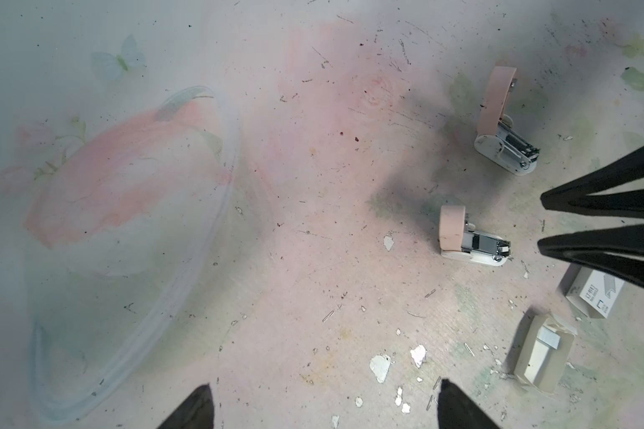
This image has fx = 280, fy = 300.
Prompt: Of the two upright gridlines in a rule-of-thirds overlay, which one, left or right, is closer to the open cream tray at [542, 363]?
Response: right

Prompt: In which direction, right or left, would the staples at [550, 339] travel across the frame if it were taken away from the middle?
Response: right

